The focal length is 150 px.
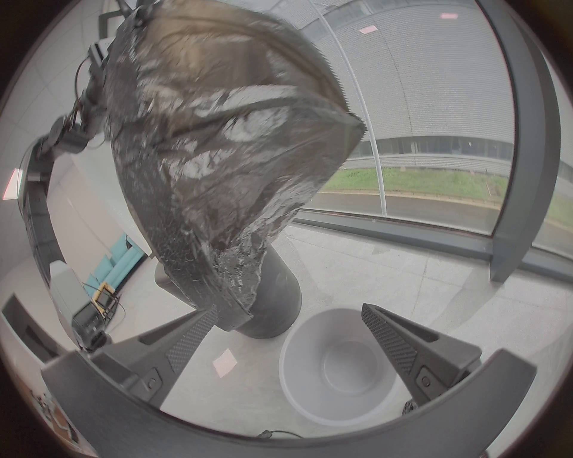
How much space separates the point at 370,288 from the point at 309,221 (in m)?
0.520

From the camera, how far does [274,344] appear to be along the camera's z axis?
49.3cm

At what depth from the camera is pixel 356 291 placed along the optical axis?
0.524 metres

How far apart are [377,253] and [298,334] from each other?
1.568 feet

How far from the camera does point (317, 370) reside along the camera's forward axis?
36.5 centimetres

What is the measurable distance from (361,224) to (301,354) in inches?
23.22

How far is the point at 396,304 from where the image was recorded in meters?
0.418

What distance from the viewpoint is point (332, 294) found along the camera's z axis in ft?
1.833

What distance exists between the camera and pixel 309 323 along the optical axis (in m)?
0.305

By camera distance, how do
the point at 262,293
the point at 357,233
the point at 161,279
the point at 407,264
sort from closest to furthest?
the point at 161,279 → the point at 262,293 → the point at 407,264 → the point at 357,233

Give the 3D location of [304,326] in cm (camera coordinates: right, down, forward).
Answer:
(3.9, 20.7, 30.2)

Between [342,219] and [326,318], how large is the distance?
56.6cm

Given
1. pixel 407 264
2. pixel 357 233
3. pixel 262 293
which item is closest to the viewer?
pixel 262 293

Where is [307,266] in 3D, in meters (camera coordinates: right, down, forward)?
(0.099, 0.170, 0.723)

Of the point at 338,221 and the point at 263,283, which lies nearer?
the point at 263,283

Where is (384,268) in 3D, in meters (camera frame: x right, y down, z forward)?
(0.380, 0.147, 0.533)

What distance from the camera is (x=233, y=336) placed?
0.582m

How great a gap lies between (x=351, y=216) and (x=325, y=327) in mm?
579

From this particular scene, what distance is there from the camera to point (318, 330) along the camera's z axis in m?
0.327

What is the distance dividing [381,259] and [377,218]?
0.661 feet

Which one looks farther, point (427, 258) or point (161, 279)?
point (427, 258)

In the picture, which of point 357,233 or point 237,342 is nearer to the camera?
point 237,342

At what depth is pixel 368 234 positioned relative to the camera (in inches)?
26.11
